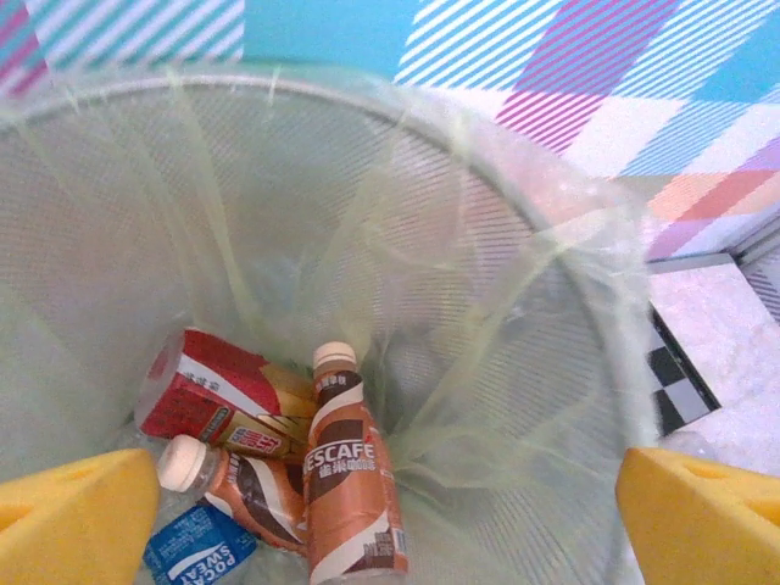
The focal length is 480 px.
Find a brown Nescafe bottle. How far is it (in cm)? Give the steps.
Position in the image: (347, 488)
Opposite edges: (304, 466), (388, 456)
Span in the image = sqrt((388 - 304)^2 + (466 - 456)^2) = 85 px
True span ≈ 5.3 cm
Depth = focal length * true span / span in the image = 480 * 5.3 / 85 = 29.9 cm
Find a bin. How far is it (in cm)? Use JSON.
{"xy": [488, 244], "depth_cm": 23.0}
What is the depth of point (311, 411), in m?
0.35
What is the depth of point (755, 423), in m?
0.56
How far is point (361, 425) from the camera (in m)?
0.31
